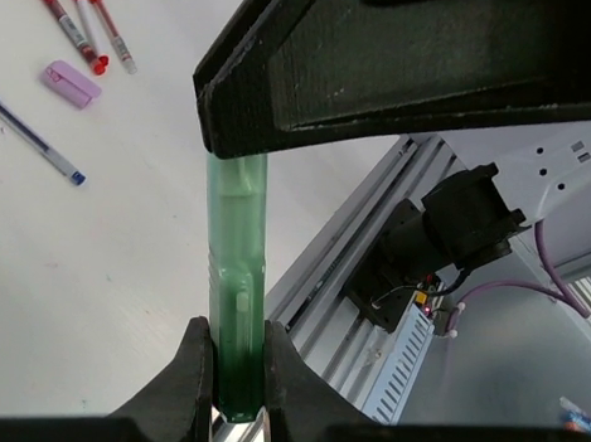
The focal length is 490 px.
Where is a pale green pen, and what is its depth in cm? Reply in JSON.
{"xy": [238, 180], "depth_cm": 10.5}
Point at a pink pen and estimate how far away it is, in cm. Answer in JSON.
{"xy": [117, 42], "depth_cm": 45.2}
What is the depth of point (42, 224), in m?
0.344
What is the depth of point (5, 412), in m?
0.284
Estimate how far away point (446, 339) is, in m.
0.556
